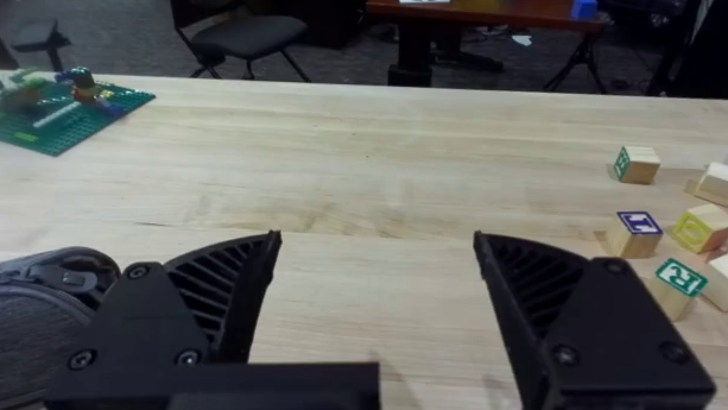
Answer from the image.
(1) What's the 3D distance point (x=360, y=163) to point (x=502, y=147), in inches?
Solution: 6.8 in
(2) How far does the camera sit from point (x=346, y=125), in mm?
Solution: 557 mm
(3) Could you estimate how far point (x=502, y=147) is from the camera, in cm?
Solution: 51.7 cm
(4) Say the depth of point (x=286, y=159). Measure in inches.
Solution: 19.7 in
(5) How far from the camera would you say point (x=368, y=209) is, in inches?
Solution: 17.1 in
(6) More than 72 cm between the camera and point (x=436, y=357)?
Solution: nope
